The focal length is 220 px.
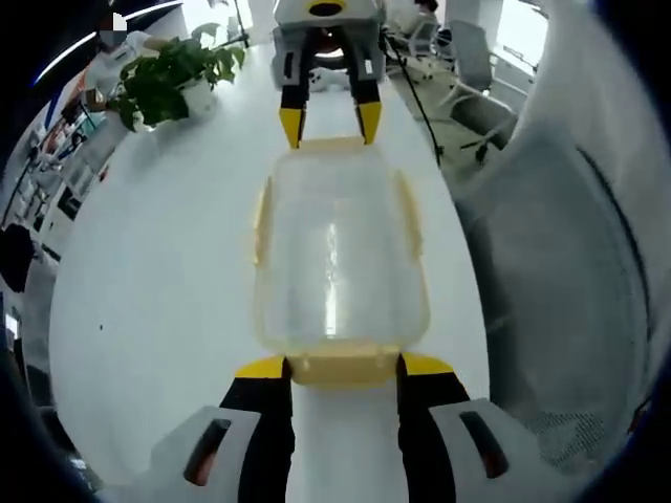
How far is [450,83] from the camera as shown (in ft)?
6.735

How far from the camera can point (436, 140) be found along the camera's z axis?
4.682 ft

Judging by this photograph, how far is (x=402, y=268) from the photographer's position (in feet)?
0.719

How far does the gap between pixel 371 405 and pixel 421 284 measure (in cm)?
13.2

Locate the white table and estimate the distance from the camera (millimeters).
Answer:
[156, 314], 213 millimeters

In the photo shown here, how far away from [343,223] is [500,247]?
189 millimetres

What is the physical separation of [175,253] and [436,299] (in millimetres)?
342

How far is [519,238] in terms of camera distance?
19.1cm

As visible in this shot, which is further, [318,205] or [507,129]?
[507,129]

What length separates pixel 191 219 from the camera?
27.7 cm

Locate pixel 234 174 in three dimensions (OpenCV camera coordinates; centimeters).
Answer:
(-17.1, -12.4, 31.1)

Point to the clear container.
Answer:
[338, 252]

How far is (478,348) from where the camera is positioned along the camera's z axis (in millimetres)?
188

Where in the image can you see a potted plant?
[168,79]

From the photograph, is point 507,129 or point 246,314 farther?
point 507,129

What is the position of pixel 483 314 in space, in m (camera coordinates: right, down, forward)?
(0.170, 0.074, 0.219)

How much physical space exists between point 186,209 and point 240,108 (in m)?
0.321

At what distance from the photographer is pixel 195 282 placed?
233 mm

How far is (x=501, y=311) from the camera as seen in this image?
0.201m

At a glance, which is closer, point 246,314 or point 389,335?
point 389,335
